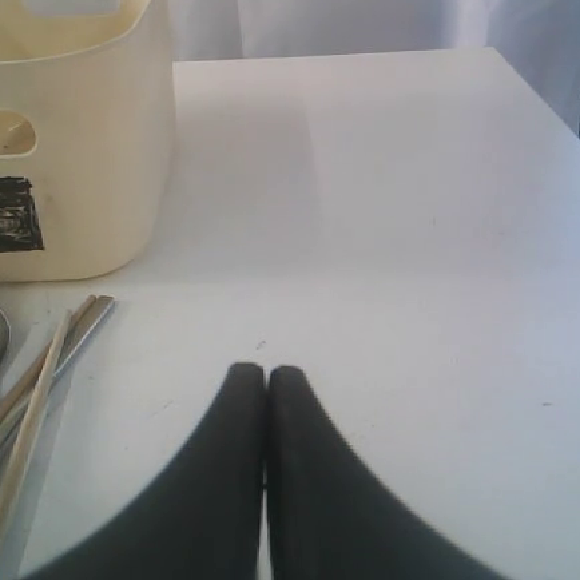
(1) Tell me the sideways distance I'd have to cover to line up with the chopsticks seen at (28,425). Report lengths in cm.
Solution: 10.4 to the left
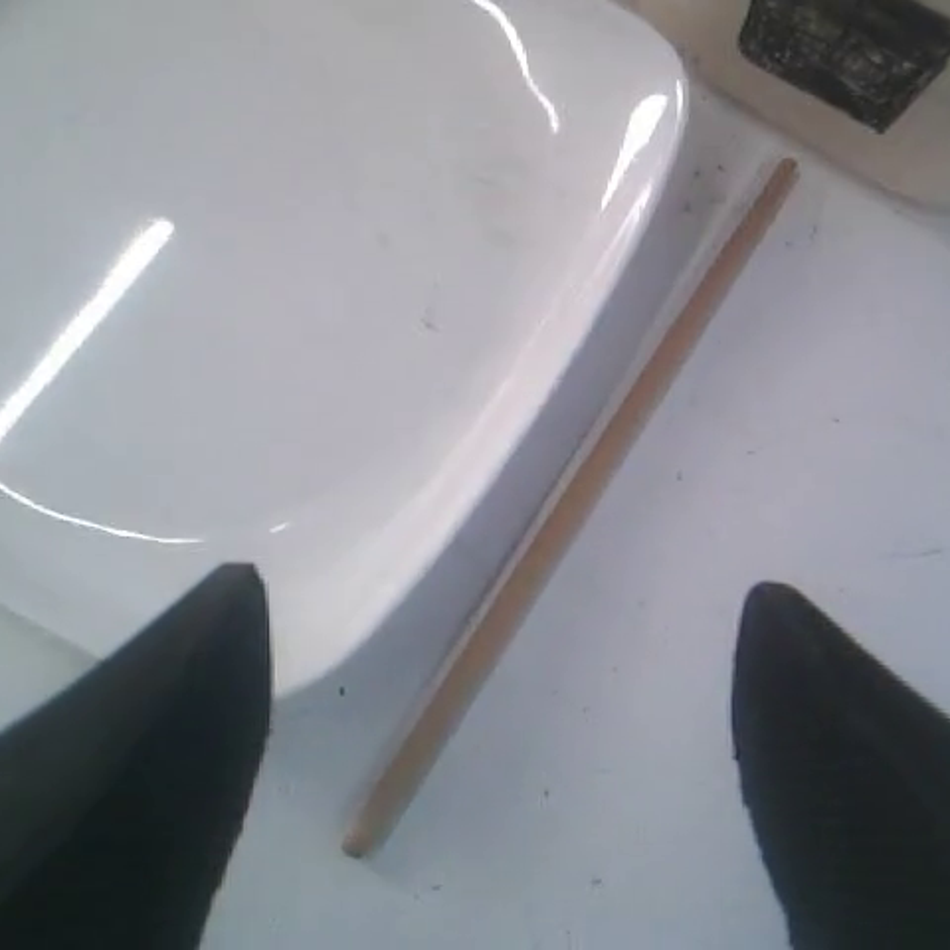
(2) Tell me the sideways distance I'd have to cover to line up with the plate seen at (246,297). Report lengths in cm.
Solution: 7.7 to the left
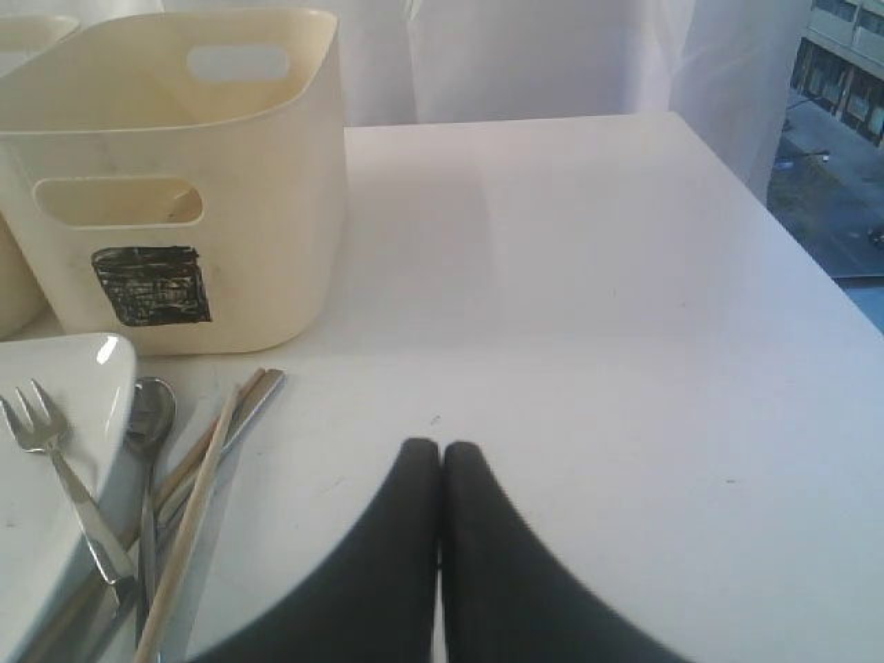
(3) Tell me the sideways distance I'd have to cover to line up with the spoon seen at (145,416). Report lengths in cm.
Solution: 14.7 to the left
